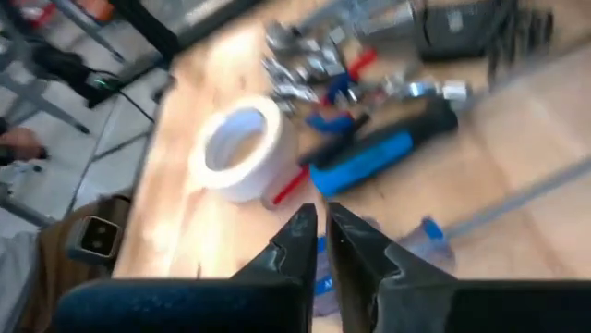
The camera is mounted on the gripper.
The camera sees point (169, 51) at a depth of 63.0 cm.
Comparing how far point (387, 54) and point (359, 263) are from the camera, the farther is point (387, 54).
The depth of point (119, 251) is 37.7 cm.
Point (512, 248) sits 18.0 cm from the camera.
Looking at point (372, 37) and point (548, 67), the one further back is point (372, 37).
